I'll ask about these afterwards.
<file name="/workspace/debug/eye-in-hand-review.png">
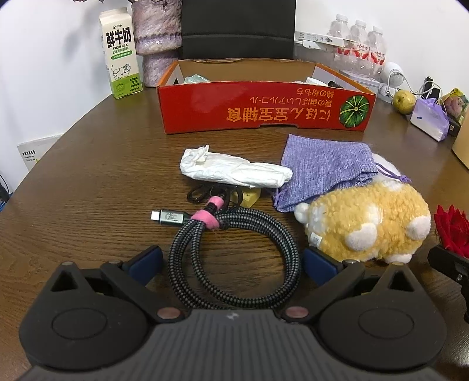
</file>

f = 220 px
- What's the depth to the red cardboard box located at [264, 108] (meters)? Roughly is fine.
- 0.27m.
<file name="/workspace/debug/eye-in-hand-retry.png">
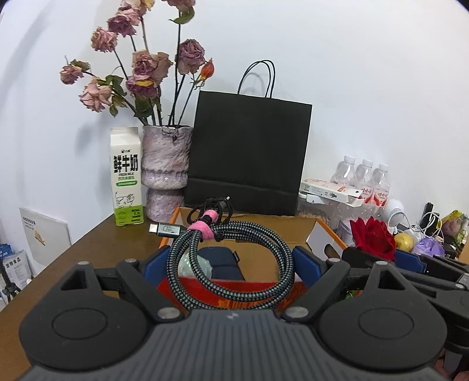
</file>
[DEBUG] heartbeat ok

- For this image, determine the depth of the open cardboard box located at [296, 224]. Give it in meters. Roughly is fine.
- 0.49m.
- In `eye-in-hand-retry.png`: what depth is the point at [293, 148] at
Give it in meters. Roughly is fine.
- 0.45m.
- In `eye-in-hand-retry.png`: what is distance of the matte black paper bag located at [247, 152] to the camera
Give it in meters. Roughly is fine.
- 0.47m.
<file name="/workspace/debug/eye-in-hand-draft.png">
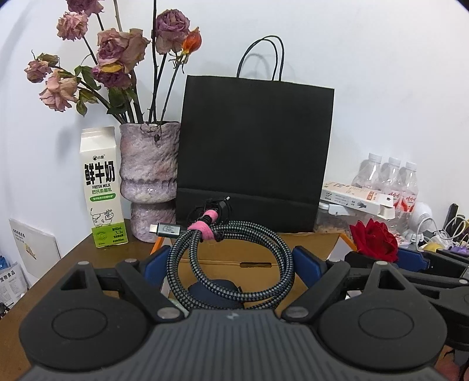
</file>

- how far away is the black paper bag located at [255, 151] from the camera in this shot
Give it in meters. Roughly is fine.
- 0.35m.
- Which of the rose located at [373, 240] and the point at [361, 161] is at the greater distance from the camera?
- The point at [361, 161].
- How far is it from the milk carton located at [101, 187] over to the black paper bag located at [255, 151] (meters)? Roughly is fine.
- 0.28m.
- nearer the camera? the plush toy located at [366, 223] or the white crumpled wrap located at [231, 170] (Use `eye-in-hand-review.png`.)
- The plush toy.
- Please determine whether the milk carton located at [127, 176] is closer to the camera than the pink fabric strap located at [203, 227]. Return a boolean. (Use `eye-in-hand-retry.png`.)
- False
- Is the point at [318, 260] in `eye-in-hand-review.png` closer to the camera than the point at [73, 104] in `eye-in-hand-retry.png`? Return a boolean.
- True
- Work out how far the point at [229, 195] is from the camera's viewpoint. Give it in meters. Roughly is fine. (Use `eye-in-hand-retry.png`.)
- 0.50m.
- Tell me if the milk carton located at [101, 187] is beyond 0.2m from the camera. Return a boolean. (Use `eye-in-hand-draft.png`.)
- True
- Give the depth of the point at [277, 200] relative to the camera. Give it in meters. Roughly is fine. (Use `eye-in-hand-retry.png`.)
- 0.49m.
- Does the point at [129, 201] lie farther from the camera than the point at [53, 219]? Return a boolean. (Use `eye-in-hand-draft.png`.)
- False
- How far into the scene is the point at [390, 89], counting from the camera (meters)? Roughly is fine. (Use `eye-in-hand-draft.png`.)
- 0.38m.
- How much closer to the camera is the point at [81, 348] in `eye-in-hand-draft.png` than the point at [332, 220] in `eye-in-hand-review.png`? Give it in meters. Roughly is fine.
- 0.09m.
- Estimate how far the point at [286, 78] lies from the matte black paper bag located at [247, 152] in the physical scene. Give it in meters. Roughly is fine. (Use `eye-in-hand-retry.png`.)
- 0.25m.
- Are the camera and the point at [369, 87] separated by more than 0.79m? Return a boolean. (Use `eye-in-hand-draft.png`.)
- False
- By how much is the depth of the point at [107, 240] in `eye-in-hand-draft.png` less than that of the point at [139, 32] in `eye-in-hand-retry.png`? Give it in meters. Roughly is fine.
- 0.10m.
